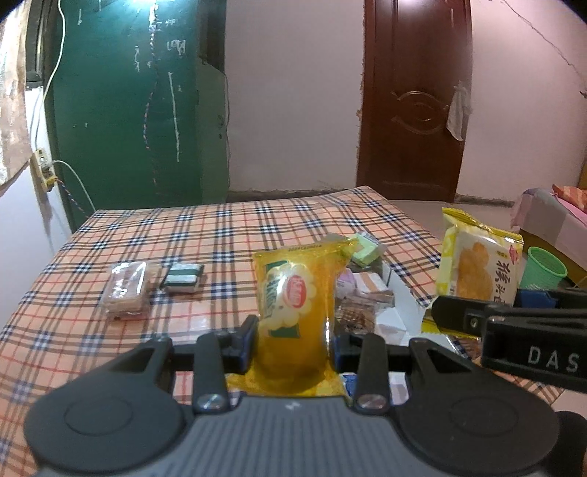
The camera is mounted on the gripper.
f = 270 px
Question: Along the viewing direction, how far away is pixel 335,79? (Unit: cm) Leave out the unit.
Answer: 141.2

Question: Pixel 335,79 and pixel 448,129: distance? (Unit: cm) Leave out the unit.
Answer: 94.5

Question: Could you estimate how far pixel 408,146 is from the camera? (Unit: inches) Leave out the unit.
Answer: 67.0

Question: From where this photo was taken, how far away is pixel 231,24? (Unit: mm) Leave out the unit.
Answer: 1122

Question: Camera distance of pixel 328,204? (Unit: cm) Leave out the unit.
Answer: 69.1

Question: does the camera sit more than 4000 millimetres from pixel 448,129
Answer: No

